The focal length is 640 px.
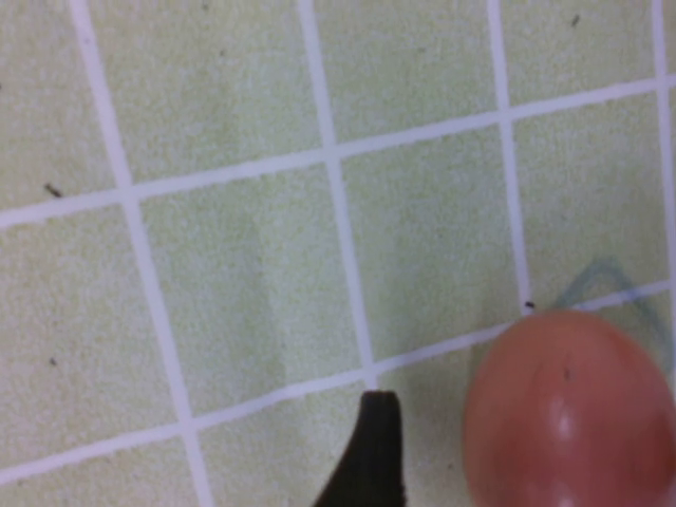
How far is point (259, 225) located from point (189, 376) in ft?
0.115

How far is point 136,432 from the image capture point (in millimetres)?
135

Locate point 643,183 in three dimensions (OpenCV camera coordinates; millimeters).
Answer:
(74, -20, 156)

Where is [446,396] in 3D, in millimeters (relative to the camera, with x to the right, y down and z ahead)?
(26, 31, 154)

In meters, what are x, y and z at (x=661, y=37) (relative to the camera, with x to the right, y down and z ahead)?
(0.075, -0.053, 0.148)

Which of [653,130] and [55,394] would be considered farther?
[653,130]

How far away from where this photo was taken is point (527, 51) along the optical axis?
140mm

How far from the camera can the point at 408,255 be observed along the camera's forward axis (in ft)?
0.469

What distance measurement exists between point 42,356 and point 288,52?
77 mm

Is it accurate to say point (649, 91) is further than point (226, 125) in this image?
Yes

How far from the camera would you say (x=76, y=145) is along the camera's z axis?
12.0cm

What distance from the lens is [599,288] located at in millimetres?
159

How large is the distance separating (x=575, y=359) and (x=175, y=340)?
0.258 ft

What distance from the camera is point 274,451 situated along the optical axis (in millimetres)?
145

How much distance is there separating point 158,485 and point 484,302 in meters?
0.083

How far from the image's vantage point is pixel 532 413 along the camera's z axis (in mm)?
119

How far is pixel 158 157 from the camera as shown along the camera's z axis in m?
0.125

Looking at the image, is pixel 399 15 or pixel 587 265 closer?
pixel 399 15

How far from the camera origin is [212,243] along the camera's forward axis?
0.131 m

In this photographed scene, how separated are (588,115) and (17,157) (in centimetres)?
12.0

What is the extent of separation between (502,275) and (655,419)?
1.81 inches
